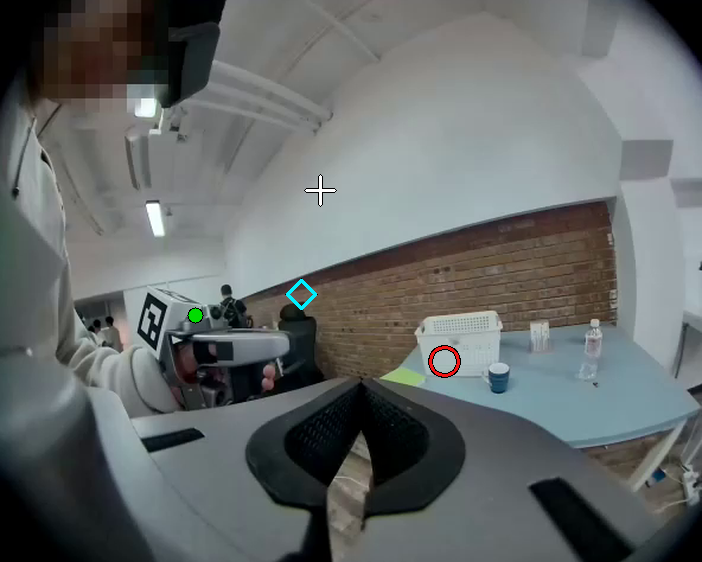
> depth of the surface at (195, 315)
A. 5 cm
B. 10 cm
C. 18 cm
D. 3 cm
C.
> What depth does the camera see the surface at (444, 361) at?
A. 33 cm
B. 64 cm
B.
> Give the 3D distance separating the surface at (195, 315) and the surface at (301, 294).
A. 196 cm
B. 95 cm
A.
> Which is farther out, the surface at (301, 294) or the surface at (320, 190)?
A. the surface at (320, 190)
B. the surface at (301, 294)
B.
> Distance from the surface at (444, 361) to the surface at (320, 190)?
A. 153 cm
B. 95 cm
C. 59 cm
A.
